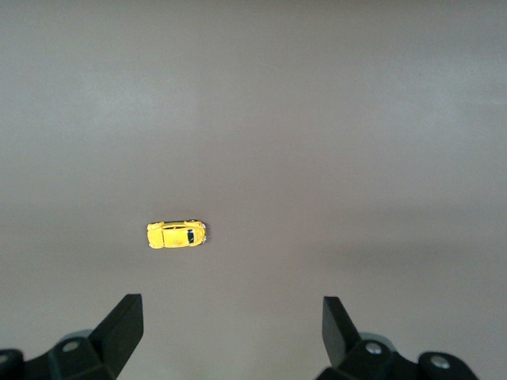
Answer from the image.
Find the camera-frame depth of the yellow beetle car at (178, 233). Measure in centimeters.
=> 53.9cm.
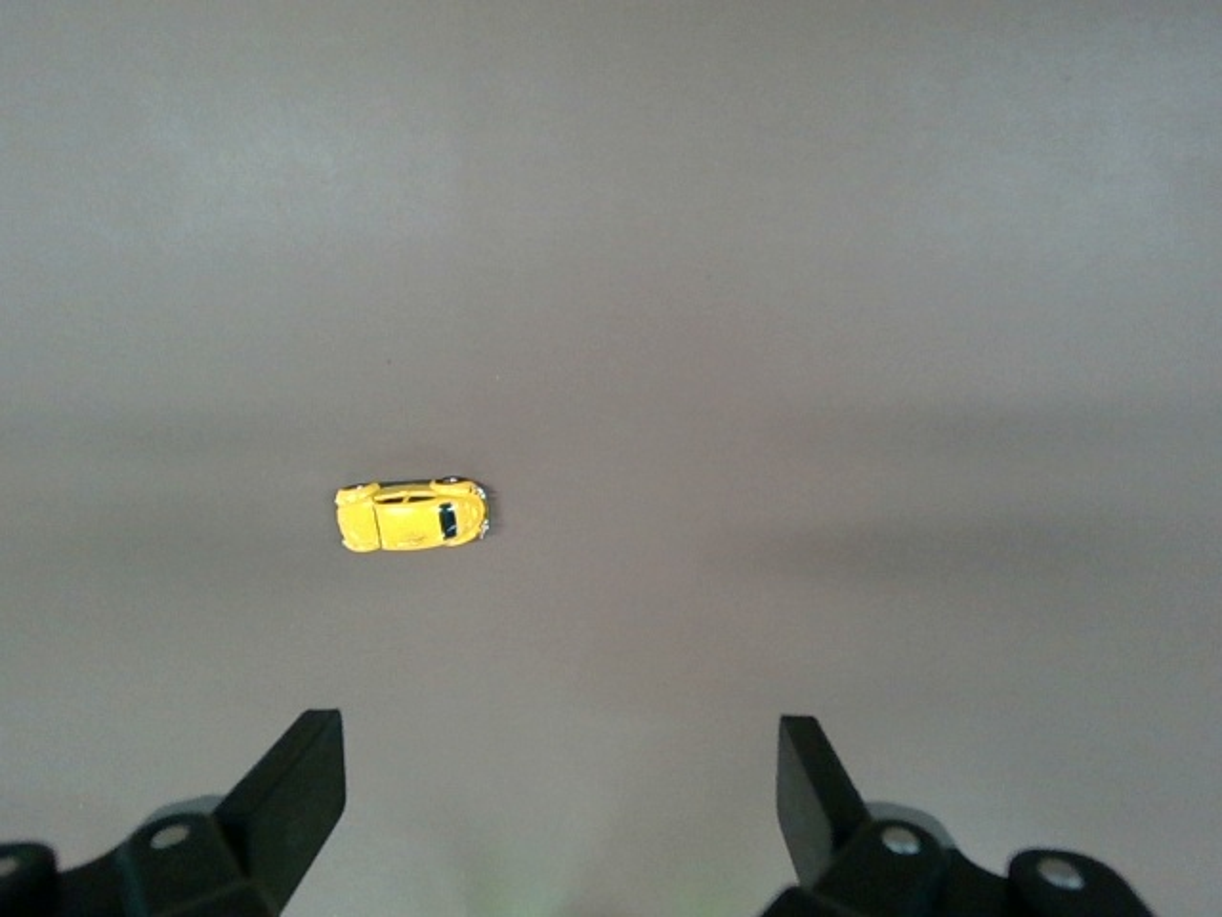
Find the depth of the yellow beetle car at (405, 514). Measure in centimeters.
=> 50.1cm.
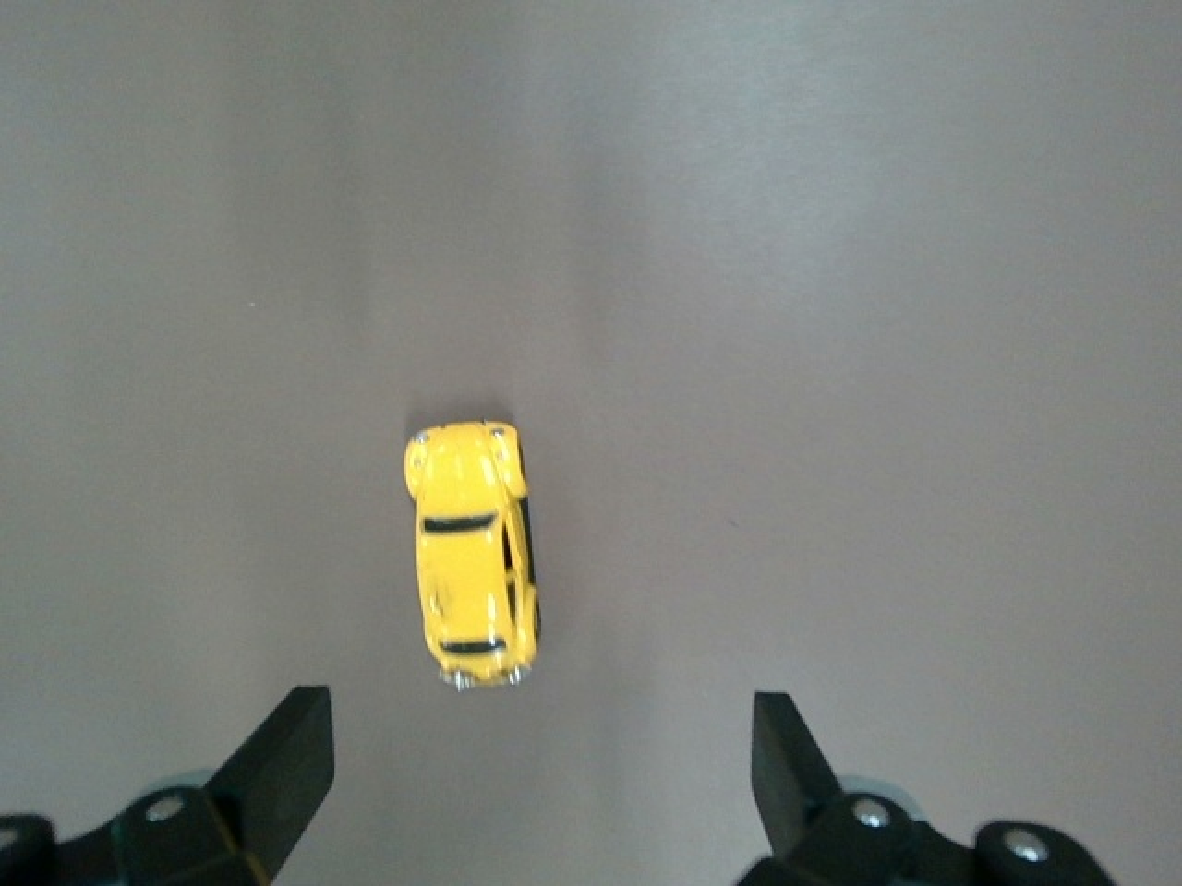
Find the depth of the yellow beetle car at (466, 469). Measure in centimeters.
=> 27.3cm.
